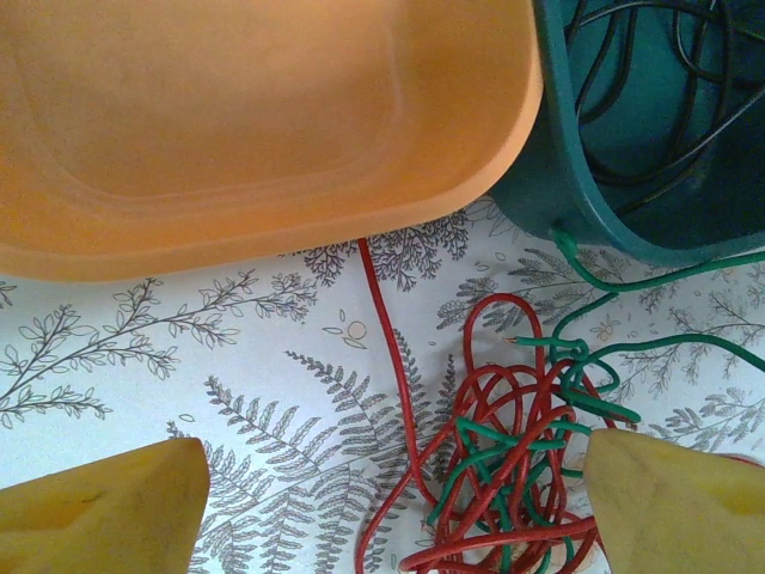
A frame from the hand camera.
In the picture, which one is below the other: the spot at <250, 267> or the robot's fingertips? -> The robot's fingertips.
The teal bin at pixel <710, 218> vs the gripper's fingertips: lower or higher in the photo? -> Higher.
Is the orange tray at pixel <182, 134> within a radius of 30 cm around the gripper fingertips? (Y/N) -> Y.
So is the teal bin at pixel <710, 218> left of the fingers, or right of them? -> Right.
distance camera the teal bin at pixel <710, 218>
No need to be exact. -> 19 cm.
